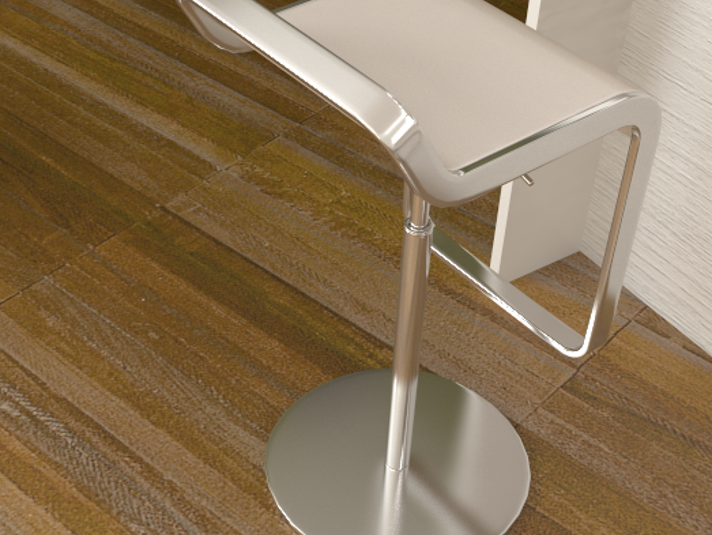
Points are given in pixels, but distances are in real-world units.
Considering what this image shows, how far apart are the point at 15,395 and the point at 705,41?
1.25 meters

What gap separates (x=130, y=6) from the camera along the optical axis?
3.03 m

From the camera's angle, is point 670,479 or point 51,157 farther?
point 51,157

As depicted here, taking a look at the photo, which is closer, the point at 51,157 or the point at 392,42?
the point at 392,42

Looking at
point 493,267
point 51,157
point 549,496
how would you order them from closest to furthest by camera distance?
point 549,496 < point 493,267 < point 51,157

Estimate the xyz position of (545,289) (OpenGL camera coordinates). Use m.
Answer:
(0.35, -0.04, -2.26)

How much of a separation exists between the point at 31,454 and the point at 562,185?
3.40 feet

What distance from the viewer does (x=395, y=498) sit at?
185 centimetres

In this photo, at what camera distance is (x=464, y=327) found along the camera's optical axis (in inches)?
85.6

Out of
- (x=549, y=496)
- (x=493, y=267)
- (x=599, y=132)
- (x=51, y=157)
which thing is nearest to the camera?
(x=599, y=132)

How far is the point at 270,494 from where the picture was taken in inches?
73.3

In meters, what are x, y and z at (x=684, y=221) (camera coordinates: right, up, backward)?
(0.56, 0.08, -2.09)

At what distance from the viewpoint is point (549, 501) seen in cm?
188

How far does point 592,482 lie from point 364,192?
32.7 inches

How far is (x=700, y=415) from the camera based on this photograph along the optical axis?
6.66 feet

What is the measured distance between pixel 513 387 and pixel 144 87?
118cm

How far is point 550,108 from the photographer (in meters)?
1.36

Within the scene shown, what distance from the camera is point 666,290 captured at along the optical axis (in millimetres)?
2183

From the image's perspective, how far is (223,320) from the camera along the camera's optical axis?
2.17 m

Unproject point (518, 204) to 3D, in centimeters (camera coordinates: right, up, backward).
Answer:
(28, 11, -215)

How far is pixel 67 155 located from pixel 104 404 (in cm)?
74

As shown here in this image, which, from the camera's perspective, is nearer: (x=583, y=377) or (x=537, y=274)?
(x=583, y=377)

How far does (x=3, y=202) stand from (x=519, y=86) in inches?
53.3
